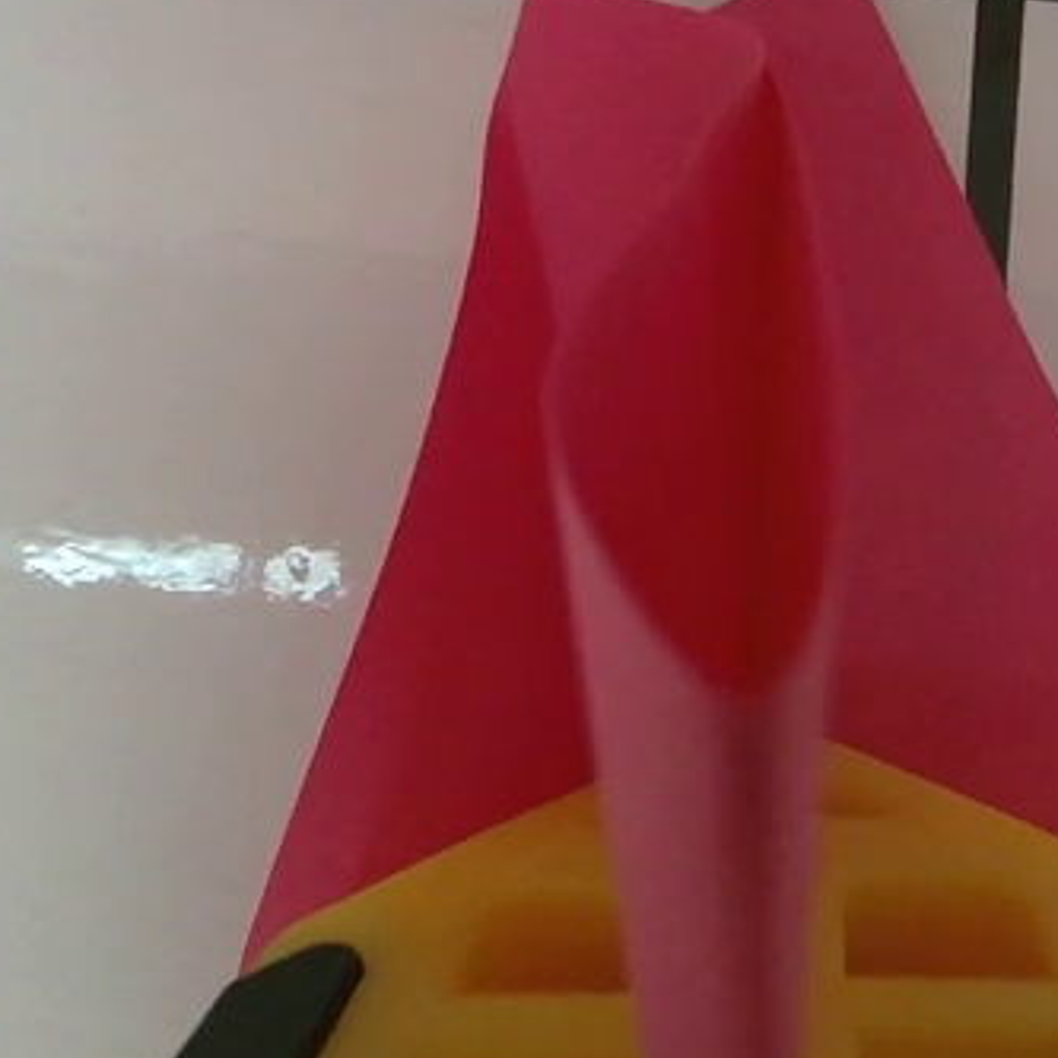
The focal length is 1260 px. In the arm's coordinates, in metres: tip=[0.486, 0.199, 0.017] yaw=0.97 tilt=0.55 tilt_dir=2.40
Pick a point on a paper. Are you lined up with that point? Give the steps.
Paper: at (760, 494)
Spot straight below the gripper: (742, 797)
Gap right in the picture ≈ 0.002 m
Gap up in the picture ≈ 0.023 m
Picture right, in the arm's axes = (cos(yaw), sin(yaw)) = (cos(0.97), sin(0.97)) = (0.565, 0.825)
Picture up, in the arm's axes = (-sin(yaw), cos(yaw)) = (-0.825, 0.565)
Move = gap right × picture right + gap up × picture up = 0.002 × (0.565, 0.825) + 0.023 × (-0.825, 0.565) = (-0.018, 0.015) m
Target = tip + move = (0.486, 0.199) + (-0.018, 0.015) = (0.468, 0.214) m
Length of the move = √((-0.018)² + 0.015²) = 0.023 m
Lined up (within 0.02 m)? 0.023 ≥ 0.02, so no
